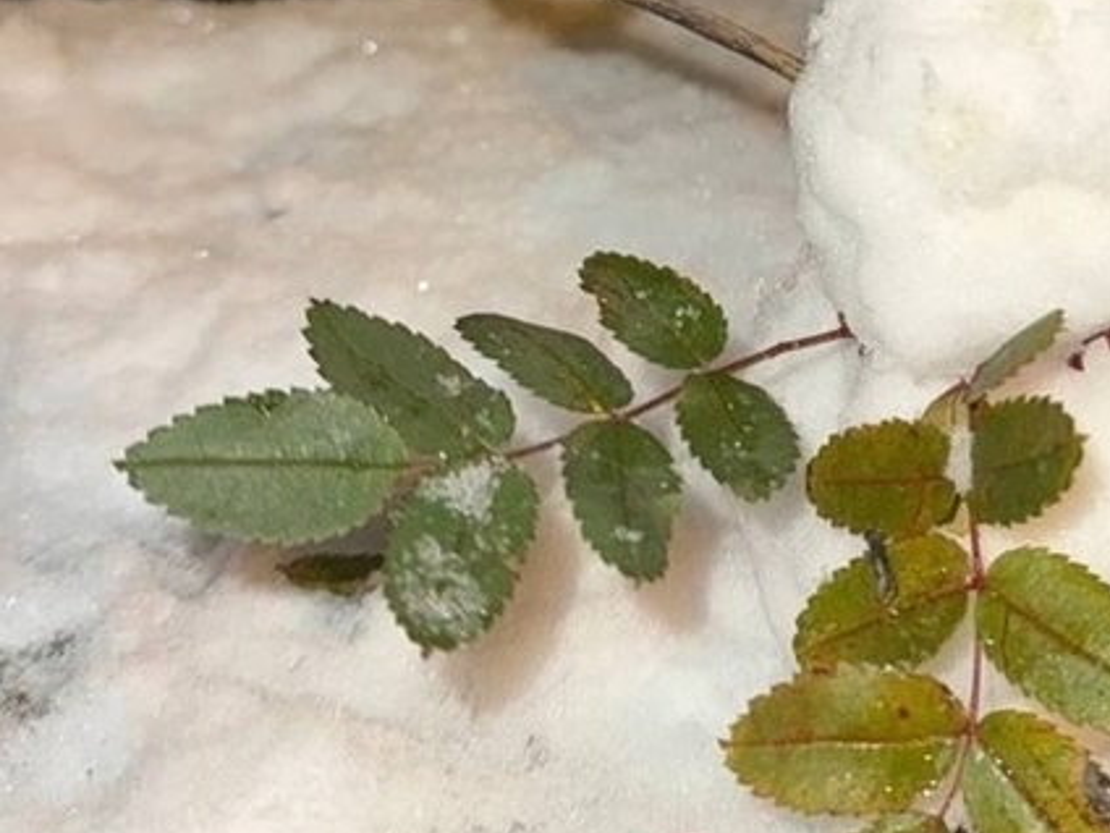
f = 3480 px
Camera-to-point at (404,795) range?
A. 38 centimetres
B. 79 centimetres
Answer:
A
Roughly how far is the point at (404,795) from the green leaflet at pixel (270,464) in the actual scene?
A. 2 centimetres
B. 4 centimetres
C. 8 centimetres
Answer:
B
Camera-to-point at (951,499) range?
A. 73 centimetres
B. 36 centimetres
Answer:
B
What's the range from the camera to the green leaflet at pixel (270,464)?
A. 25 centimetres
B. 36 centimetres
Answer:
B
